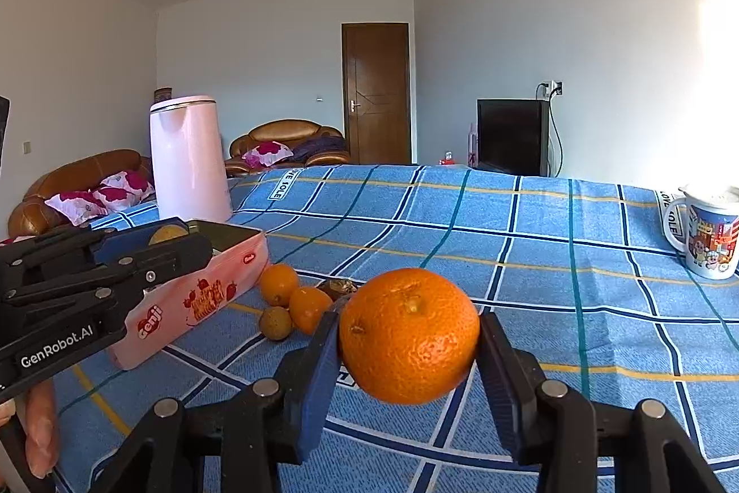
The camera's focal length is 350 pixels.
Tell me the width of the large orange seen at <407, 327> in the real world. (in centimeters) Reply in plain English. The span of the large orange seen at <407, 327> from edge to edge is 4.3 centimeters.
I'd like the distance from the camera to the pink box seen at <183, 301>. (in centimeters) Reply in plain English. The pink box seen at <183, 301> sits 24.4 centimeters from the camera.
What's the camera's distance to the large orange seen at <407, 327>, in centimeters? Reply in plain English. From where the picture was taken, the large orange seen at <407, 327> is about 9.7 centimeters away.
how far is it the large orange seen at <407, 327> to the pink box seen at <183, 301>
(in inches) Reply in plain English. Measured point to point, the large orange seen at <407, 327> and the pink box seen at <183, 301> are 9.5 inches apart.
